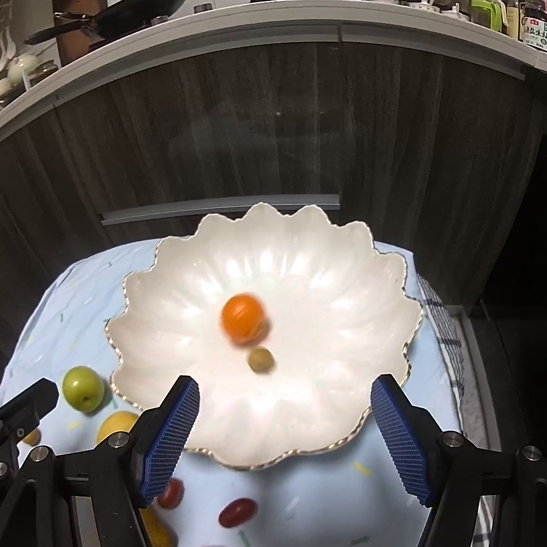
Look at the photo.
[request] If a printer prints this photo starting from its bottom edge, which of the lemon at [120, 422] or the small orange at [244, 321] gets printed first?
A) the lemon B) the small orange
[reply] A) the lemon
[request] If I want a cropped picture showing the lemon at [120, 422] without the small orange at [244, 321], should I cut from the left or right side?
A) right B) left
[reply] A) right
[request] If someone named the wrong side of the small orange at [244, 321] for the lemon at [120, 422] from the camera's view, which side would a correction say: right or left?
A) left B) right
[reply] A) left
